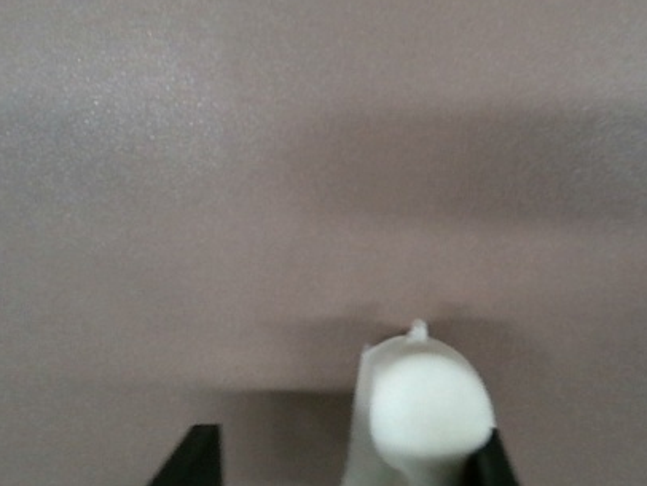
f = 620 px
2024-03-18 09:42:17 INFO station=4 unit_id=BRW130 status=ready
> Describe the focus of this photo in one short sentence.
The photo is soft and blurry, with little sharp detail.
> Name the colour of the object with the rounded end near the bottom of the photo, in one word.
White
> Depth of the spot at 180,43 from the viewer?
6.4 inches.
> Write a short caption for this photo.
Pale rounded object against a plain surface
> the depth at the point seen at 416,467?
5.3 inches.
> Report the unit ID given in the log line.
The unit ID is BRW130.
